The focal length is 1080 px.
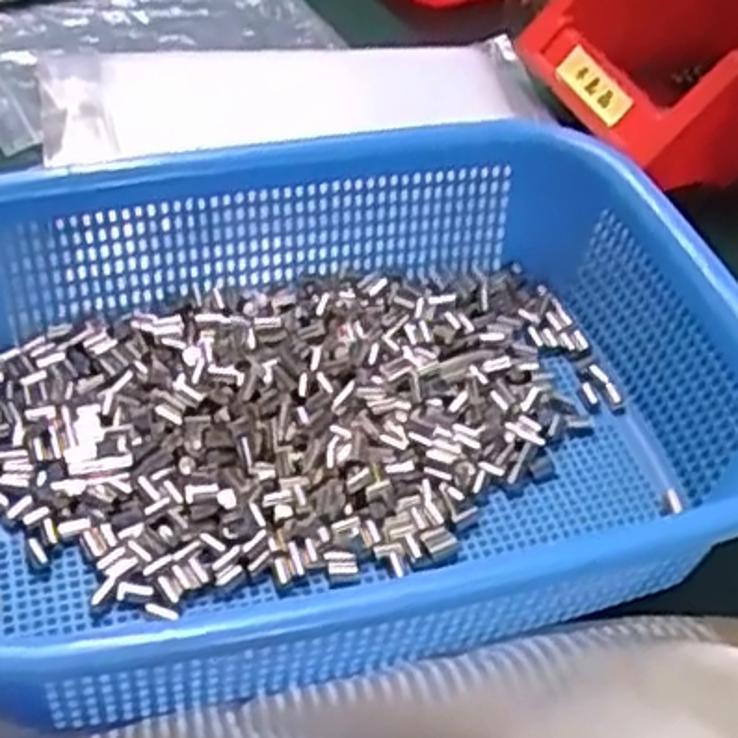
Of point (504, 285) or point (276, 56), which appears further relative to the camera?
point (276, 56)

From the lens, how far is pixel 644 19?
585 mm

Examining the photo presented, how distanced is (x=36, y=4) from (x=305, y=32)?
0.505ft

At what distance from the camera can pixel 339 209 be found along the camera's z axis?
0.436 meters

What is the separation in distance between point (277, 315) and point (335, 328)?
0.077 ft

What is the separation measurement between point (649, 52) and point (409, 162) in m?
0.235

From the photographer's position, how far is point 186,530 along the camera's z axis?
1.203 feet

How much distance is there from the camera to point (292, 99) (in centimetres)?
59.6

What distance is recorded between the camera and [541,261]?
0.462 m

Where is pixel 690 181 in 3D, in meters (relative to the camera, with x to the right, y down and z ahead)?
(0.157, -0.091, 0.528)

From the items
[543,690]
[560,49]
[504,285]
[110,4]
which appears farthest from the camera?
[110,4]

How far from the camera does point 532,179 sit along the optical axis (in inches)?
17.53

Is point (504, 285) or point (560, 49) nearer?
point (504, 285)

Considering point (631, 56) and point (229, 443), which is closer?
point (229, 443)

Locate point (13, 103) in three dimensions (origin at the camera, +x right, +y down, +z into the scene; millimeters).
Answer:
(-182, -136, 554)

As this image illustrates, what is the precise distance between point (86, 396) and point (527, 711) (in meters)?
0.194

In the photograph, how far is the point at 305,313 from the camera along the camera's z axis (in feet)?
1.408

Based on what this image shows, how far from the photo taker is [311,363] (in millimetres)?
414

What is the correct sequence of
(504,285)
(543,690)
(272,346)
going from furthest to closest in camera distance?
(504,285) > (272,346) > (543,690)

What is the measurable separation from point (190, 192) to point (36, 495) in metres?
0.127

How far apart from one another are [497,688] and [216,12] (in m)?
0.468

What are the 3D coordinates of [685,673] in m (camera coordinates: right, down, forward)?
(0.089, 0.086, 0.305)

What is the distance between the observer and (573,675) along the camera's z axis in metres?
0.313
